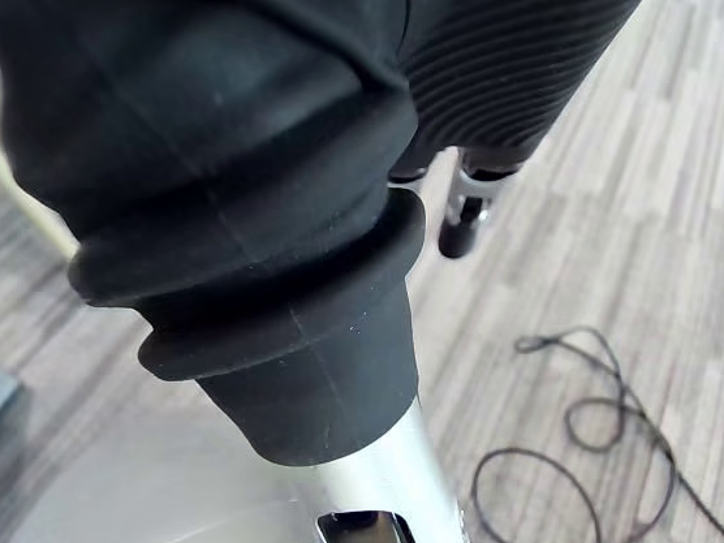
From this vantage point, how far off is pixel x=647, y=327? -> 0.629 meters
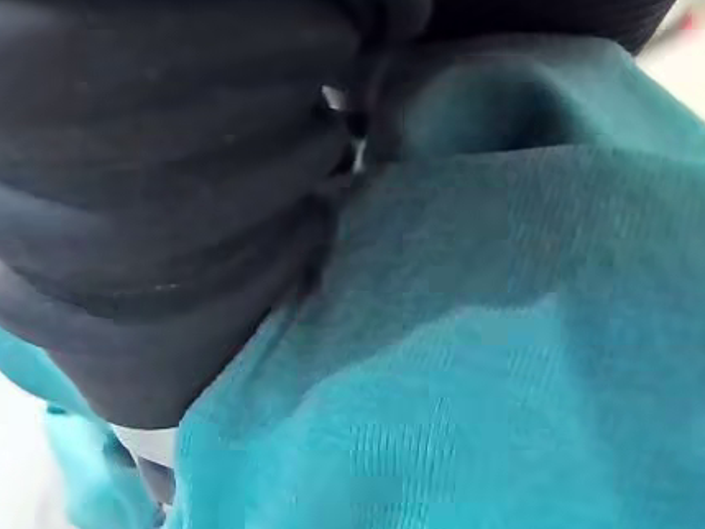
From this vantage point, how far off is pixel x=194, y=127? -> 0.047 meters
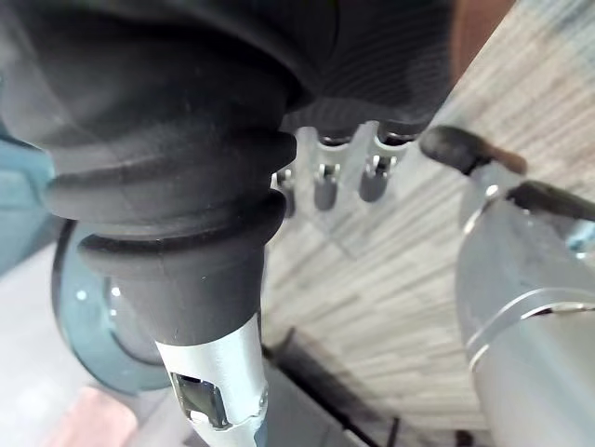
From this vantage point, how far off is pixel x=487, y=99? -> 0.500 meters
